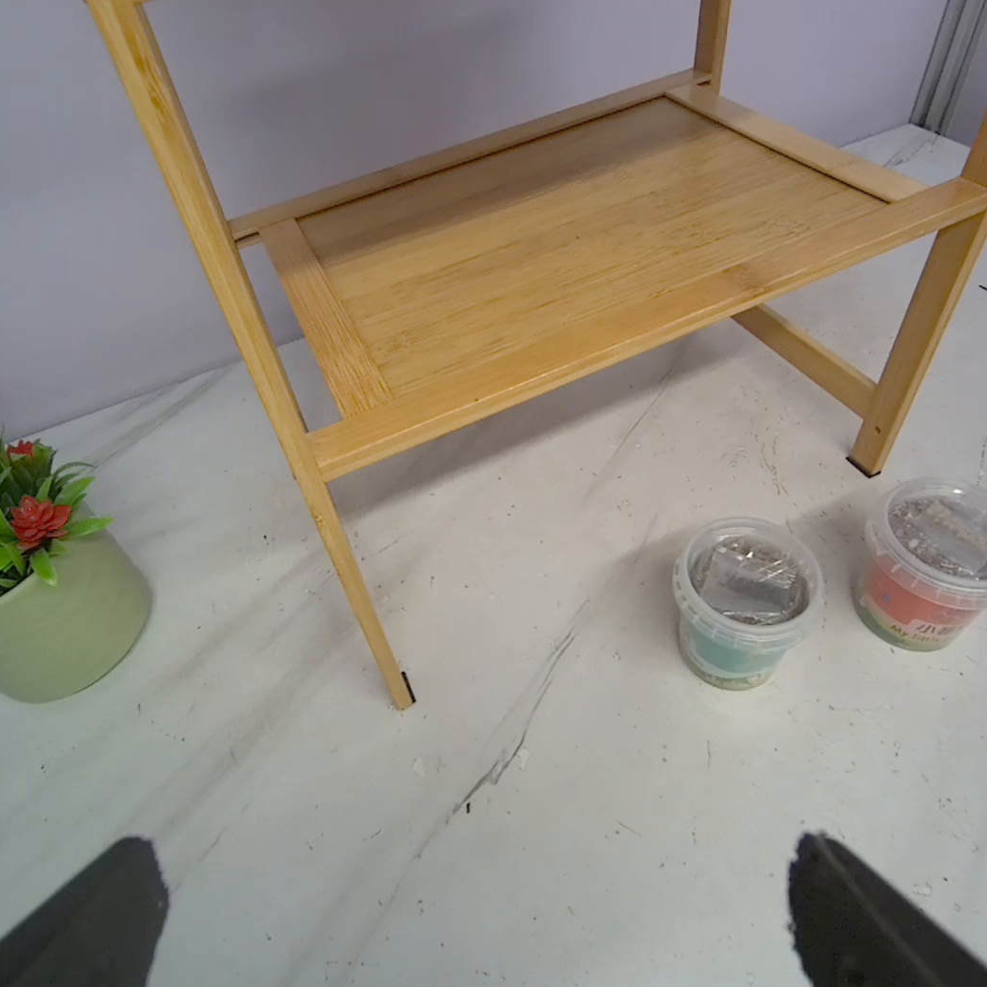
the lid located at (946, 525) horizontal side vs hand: Right.
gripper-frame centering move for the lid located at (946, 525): Right 23.8 cm, down 6.7 cm.
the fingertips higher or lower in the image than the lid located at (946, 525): Lower.
